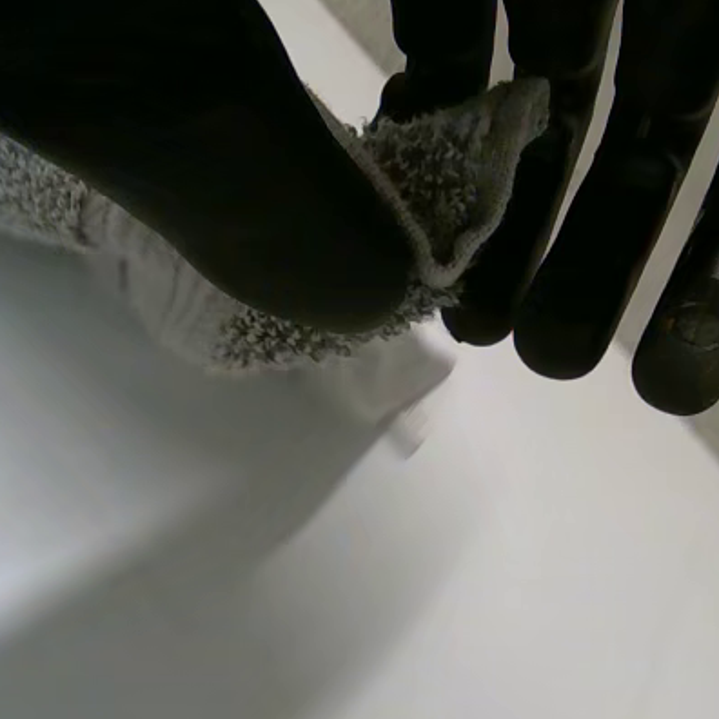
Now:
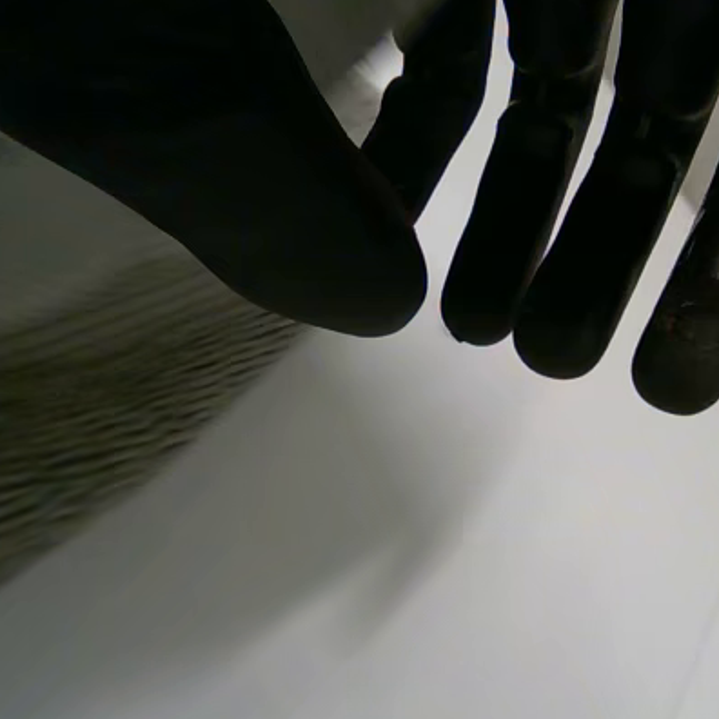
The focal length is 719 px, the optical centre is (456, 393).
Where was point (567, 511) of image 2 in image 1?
[523, 628]
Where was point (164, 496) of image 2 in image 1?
[254, 675]
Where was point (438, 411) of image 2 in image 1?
[420, 571]
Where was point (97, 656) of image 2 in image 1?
out of view
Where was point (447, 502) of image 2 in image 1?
[434, 640]
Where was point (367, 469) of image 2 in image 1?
[377, 627]
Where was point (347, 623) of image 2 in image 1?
out of view
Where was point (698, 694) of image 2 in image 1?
out of view
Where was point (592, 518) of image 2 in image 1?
[543, 629]
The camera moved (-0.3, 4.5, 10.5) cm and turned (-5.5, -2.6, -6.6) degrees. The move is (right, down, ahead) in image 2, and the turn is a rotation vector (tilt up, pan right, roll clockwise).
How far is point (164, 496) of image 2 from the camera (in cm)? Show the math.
Same point in image 1: (254, 675)
Lens distortion: small
With the camera's turn undone = (254, 675) rotated by (5.5, 2.6, 6.6) degrees = (269, 573)
Shift in x = 269 - 164 = 105 px
Pixels from centre = 269 - 456 = -187 px
Depth = (focal length * move right - pixels from centre * move ahead) / shift = (719 * (-0.3) - (-187) * 10.5) / 105 = (-215.7 - (-1963.5)) / 105 = 1747.8 / 105 = 16.6 cm
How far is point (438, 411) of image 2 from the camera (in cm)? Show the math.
Same point in image 1: (420, 571)
Lens distortion: small
With the camera's turn undone = (420, 571) rotated by (5.5, 2.6, 6.6) degrees = (437, 496)
Shift in y = 496 - 411 = 85 px
Pixels from centre = 496 - 393 = 103 px
Depth = (focal length * move down - pixels from centre * move ahead) / shift = (719 * 4.5 - 103 * 10.5) / 85 = (3235.5 - 1081.5) / 85 = 2154 / 85 = 25.3 cm
